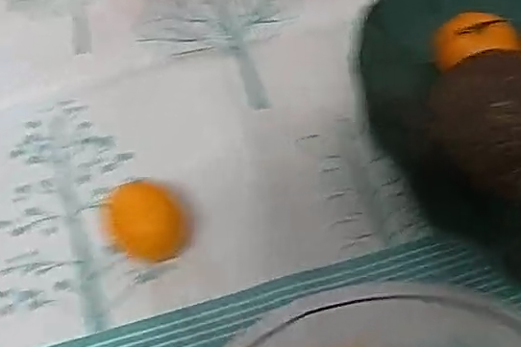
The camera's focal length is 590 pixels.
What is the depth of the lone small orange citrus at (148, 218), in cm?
23.9
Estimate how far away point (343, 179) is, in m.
0.266
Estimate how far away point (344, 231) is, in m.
0.255
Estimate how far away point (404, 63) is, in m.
0.281
